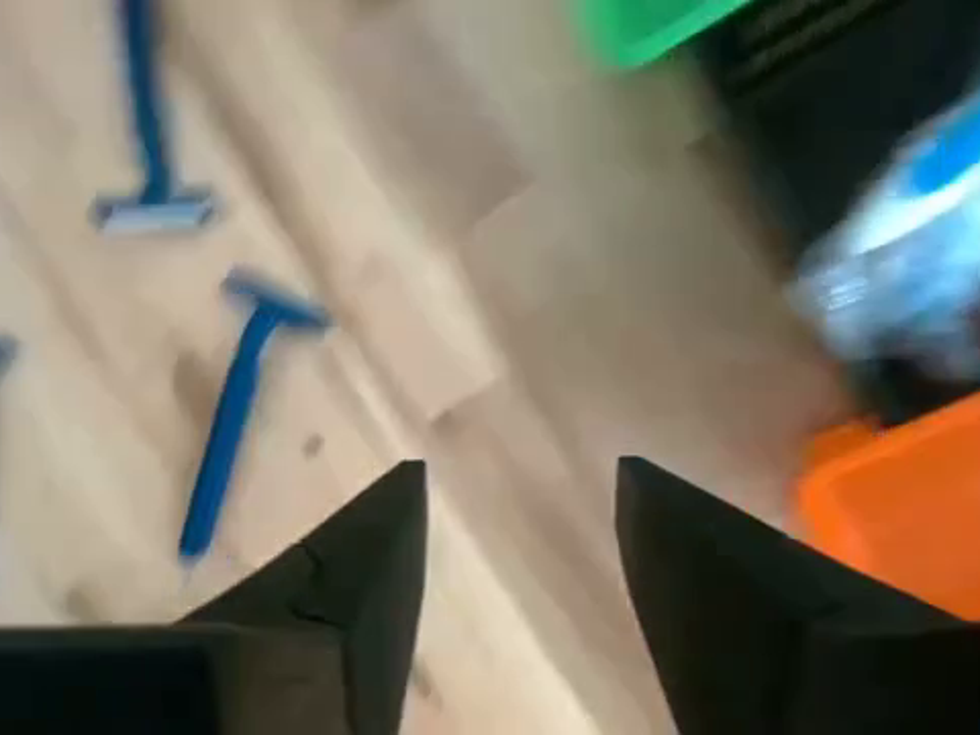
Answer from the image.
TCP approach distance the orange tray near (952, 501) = 3.3 in
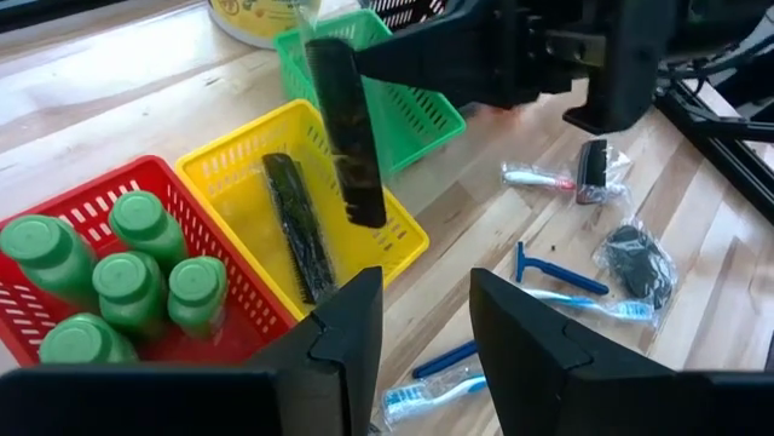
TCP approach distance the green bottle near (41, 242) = 2.6 in
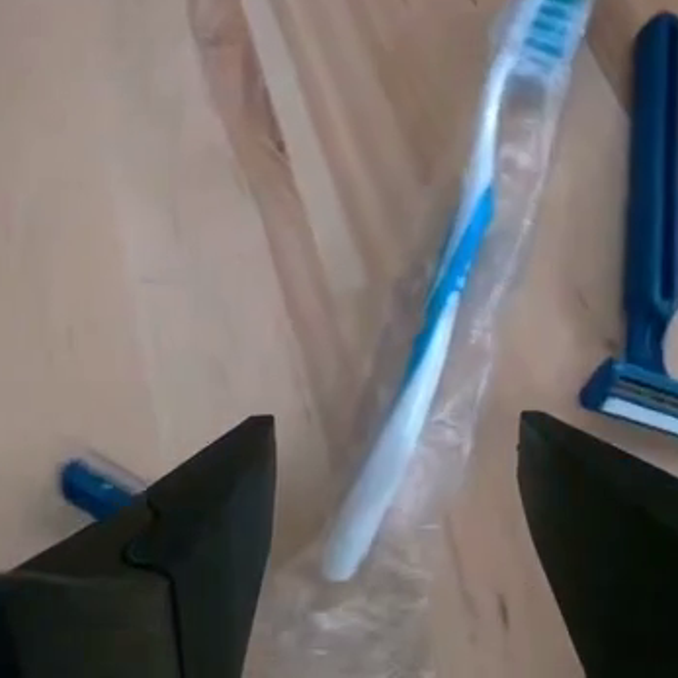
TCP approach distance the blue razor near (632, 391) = 0.7 in
